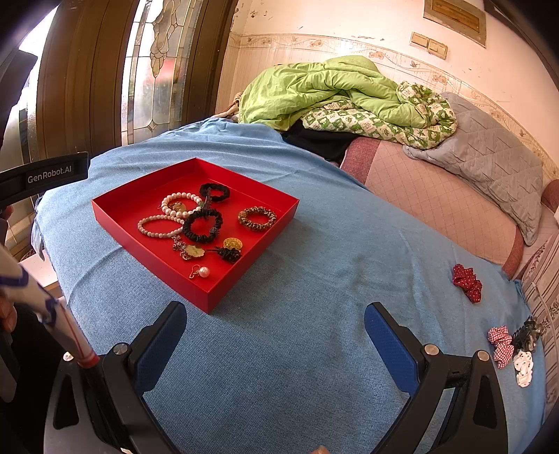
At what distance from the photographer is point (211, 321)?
190 mm

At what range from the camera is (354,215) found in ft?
1.444

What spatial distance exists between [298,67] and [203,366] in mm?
1009

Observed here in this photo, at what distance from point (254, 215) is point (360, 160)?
19.26 inches

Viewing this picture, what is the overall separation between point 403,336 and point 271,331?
0.476 ft

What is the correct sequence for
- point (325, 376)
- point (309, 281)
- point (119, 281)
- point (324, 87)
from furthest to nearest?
point (324, 87), point (309, 281), point (119, 281), point (325, 376)

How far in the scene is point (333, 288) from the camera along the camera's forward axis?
0.860 feet

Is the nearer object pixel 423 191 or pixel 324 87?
pixel 423 191

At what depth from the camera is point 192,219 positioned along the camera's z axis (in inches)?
11.02

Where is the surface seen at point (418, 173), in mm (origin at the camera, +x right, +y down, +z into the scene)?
(452, -214, 548)

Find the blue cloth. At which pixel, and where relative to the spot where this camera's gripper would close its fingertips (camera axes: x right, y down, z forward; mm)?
(314,279), offset (49, 13, 139)

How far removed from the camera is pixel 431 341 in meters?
0.214

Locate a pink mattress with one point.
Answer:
(437,210)

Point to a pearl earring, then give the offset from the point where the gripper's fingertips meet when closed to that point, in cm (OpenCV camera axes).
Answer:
(203, 271), offset (-8.1, -0.3, 9.5)

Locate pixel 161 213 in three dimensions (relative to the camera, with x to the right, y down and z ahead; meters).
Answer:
(-0.172, -0.042, 0.290)

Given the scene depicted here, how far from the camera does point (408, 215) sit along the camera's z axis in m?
0.545

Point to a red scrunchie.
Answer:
[467,282]

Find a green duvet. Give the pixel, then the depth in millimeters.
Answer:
(332, 91), 639 millimeters

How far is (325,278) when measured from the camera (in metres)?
0.274

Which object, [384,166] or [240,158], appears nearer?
[240,158]

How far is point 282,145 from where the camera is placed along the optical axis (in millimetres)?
606

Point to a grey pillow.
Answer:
[489,157]

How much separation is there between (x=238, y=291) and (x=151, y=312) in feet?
0.319
